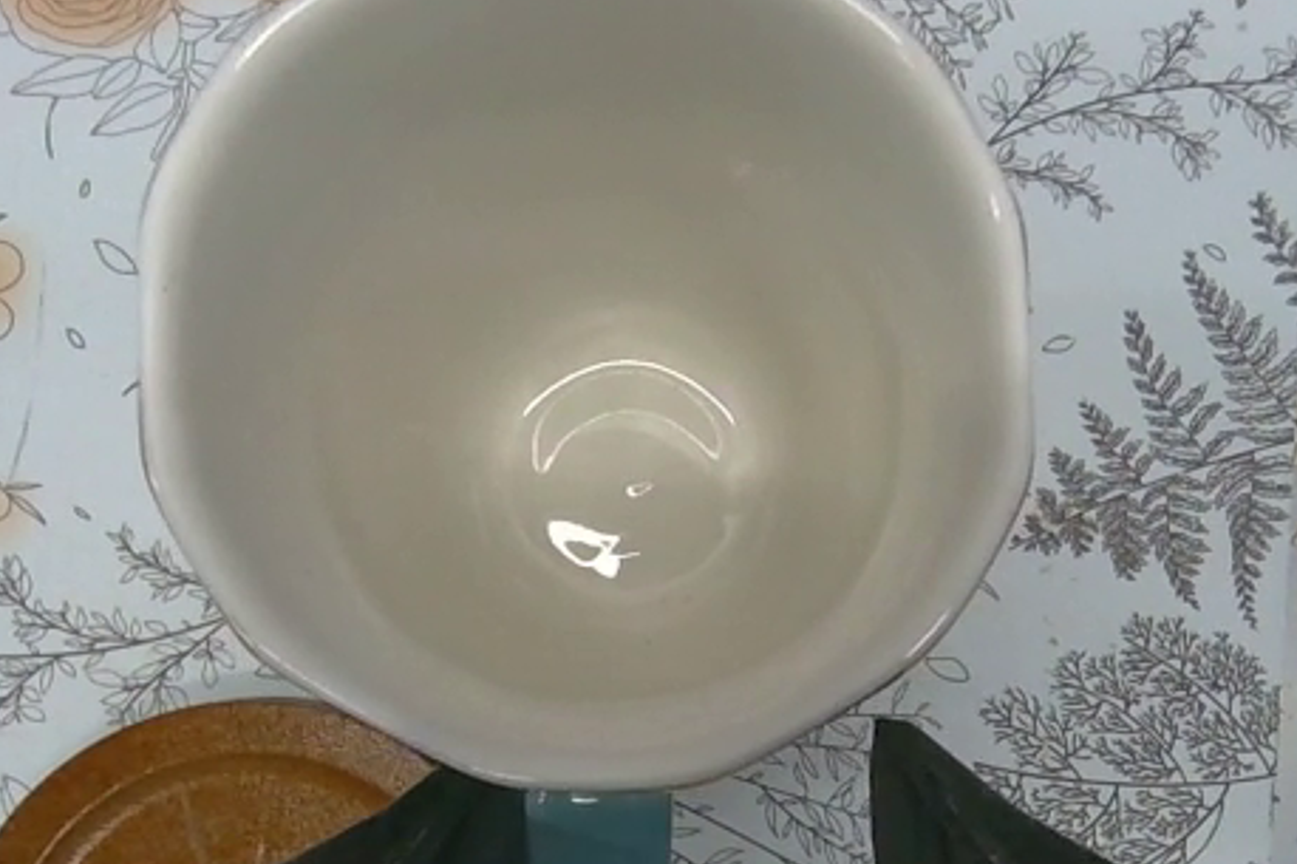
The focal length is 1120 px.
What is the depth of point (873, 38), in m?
0.101
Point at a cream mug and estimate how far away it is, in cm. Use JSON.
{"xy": [587, 406], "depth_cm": 14.0}
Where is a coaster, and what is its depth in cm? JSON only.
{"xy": [191, 800], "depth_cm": 20.5}
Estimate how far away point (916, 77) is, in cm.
10.2
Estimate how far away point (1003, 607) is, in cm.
22.5
